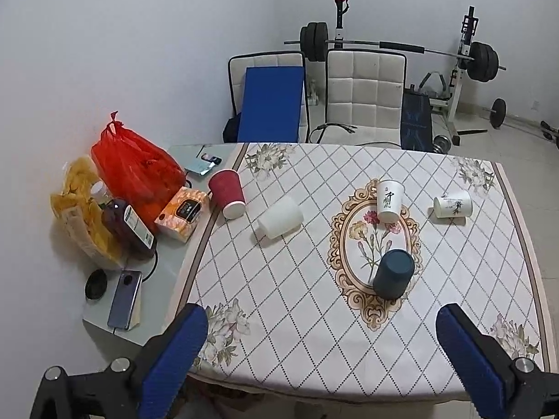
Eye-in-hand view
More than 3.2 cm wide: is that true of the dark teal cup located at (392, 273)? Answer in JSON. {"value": true}
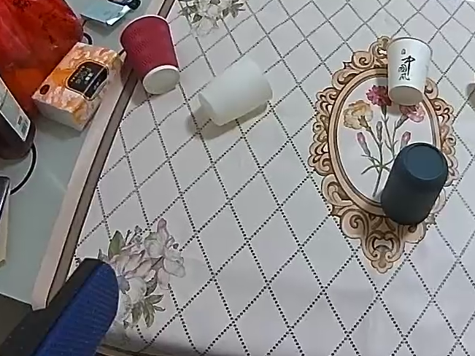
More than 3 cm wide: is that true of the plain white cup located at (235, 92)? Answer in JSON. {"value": true}
